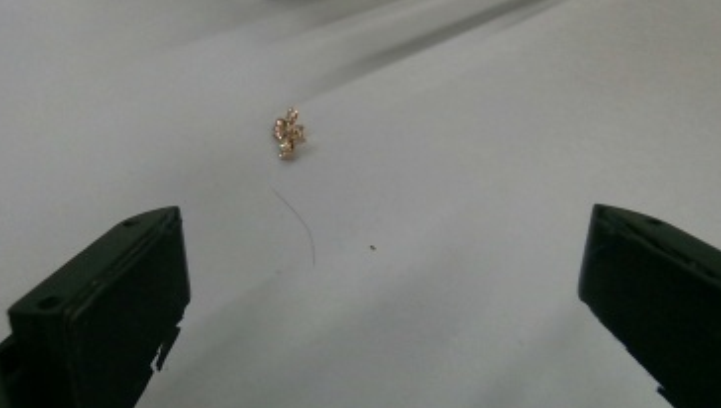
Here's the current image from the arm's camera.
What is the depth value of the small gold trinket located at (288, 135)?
0.15 metres
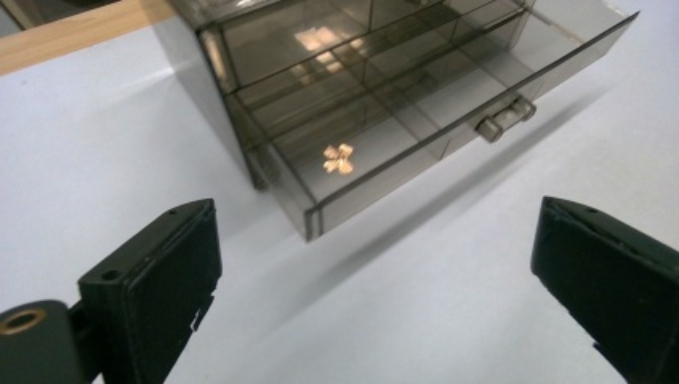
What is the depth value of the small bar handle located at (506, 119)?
0.17 metres
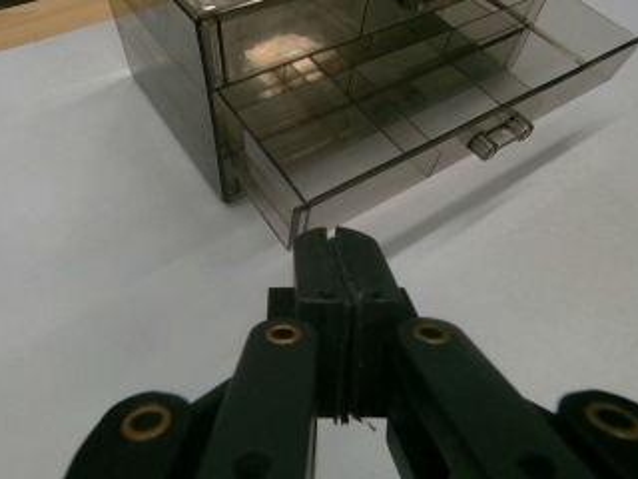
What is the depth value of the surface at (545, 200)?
0.26 metres
